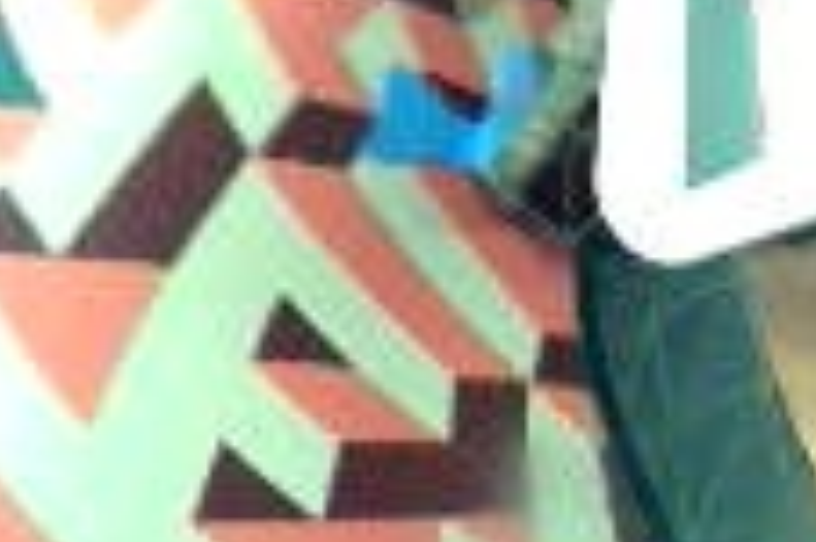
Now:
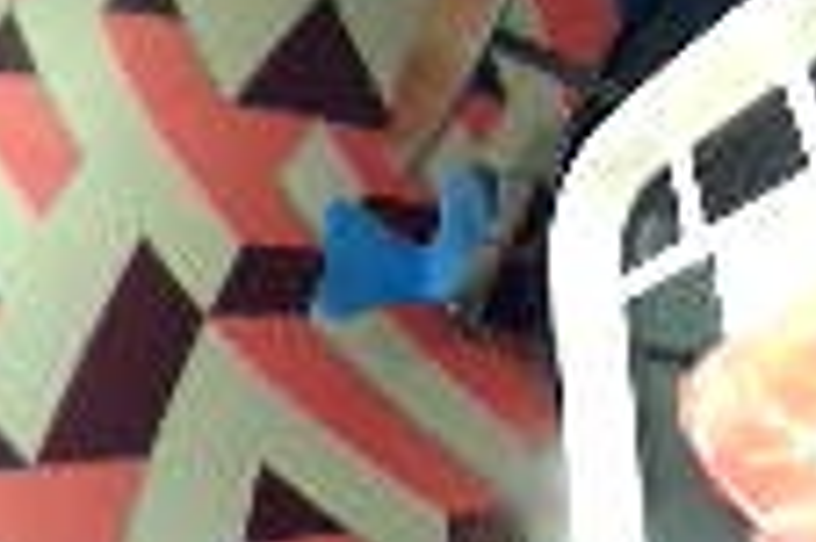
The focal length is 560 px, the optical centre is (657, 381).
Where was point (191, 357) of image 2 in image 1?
[229, 188]
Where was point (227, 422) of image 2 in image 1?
[256, 252]
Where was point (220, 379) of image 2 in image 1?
[254, 212]
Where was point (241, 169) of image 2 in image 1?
[309, 30]
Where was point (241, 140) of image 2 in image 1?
[313, 4]
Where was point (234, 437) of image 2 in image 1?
[260, 265]
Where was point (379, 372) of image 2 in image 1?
[411, 235]
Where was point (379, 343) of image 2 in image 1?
[416, 210]
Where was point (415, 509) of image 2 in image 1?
[424, 364]
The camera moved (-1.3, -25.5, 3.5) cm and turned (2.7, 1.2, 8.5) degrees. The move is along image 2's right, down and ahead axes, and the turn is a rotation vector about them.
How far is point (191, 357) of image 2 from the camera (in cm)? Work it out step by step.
In image 1: (229, 188)
Lens distortion: too large to triangulate
Estimated depth ≈ 134.0 cm
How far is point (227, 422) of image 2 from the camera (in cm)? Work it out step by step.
In image 1: (256, 252)
Lens distortion: too large to triangulate
Estimated depth ≈ 132.1 cm
